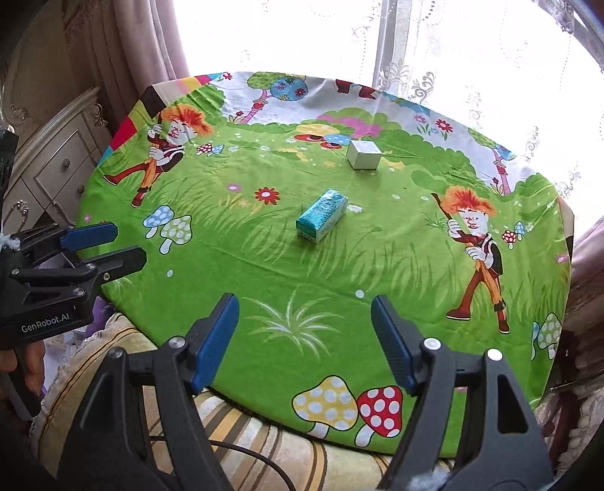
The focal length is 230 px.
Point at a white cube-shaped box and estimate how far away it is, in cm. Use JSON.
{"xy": [363, 154], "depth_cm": 34.7}
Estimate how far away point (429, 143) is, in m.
0.416
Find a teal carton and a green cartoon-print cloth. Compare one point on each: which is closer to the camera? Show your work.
Teal carton: pixel (319, 219), depth ≈ 27.3 cm
Green cartoon-print cloth: pixel (210, 190), depth ≈ 34.0 cm
Compare the depths: 27.3 < 34.0
Closer to the camera: teal carton
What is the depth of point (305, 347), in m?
0.213
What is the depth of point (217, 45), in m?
0.504
